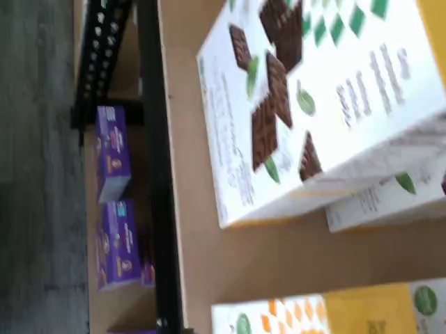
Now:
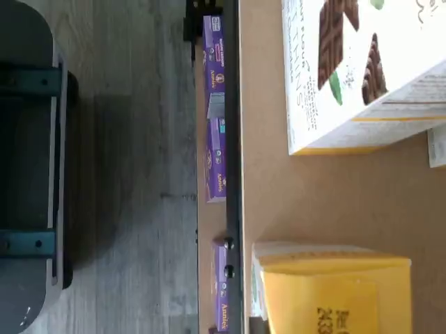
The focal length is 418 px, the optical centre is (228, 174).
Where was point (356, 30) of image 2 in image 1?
[289, 128]
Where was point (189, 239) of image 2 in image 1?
[79, 332]
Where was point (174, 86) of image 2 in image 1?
[60, 171]
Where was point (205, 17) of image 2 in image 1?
[99, 107]
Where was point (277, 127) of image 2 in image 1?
[208, 204]
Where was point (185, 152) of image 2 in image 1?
[73, 238]
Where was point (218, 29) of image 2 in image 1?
[113, 118]
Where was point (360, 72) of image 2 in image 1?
[296, 158]
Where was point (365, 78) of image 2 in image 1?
[302, 163]
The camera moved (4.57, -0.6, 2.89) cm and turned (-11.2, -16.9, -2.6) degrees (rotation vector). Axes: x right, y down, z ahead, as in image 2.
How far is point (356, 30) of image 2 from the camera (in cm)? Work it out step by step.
In image 1: (289, 128)
Lens distortion: small
With the camera's turn undone = (289, 128) rotated by (11.2, 16.9, 2.6) degrees = (436, 39)
Shift in x = 436 - 356 = 80 px
Pixels from centre = 436 - 228 = 208 px
Depth = (focal length * move right - pixels from centre * move ahead) / shift = (418 * 4.57 - 208 * 2.89) / 80 = (1910.26 - 601.12) / 80 = 1309.14 / 80 = 16.4 cm
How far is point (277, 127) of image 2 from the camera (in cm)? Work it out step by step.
In image 1: (208, 204)
Lens distortion: small
With the camera's turn undone = (208, 204) rotated by (11.2, 16.9, 2.6) degrees = (335, 123)
Shift in x = 335 - 277 = 58 px
Pixels from centre = 335 - 228 = 107 px
Depth = (focal length * move right - pixels from centre * move ahead) / shift = (418 * 4.57 - 107 * 2.89) / 58 = (1910.26 - 309.23) / 58 = 1601.03 / 58 = 27.6 cm
